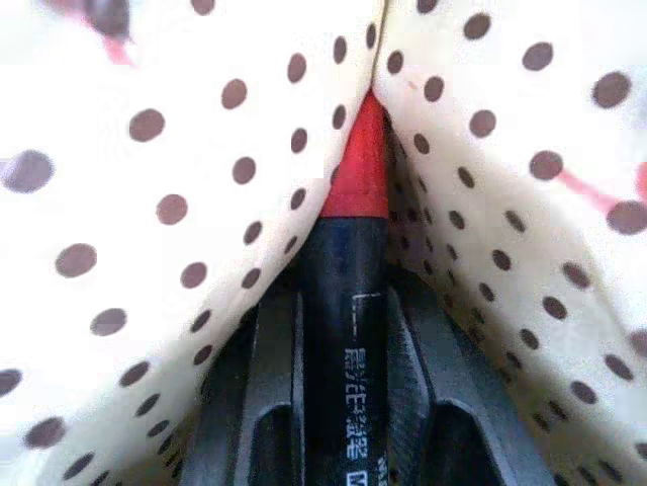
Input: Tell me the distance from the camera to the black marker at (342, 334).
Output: Approximately 77 millimeters.
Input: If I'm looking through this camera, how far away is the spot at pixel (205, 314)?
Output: Estimated at 68 millimeters.
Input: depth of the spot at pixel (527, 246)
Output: I'd say 65 millimeters.
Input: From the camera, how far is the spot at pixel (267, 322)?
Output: The camera is 71 millimeters from the spot at pixel (267, 322).
